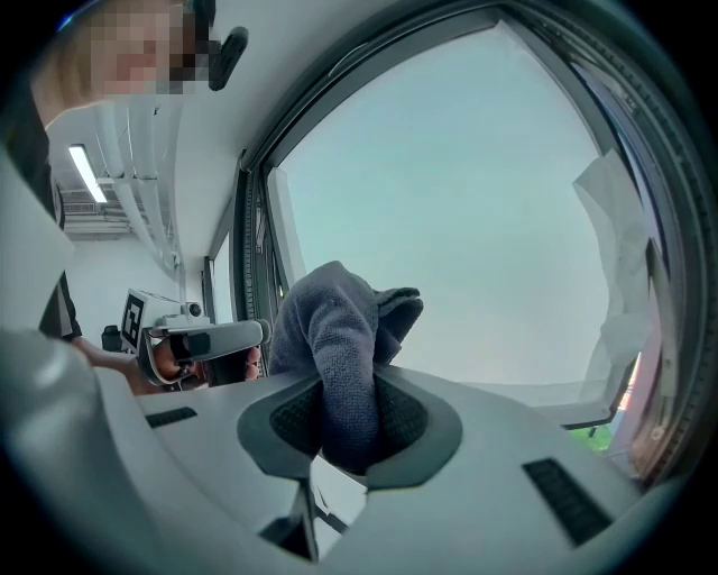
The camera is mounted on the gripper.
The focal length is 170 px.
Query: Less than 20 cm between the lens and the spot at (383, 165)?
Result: Nope
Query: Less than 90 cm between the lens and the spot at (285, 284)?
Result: Yep
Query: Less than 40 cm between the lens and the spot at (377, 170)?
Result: Yep
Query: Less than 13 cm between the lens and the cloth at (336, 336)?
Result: Yep
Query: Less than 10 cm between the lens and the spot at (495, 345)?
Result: Nope
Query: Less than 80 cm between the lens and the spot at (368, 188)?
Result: Yep
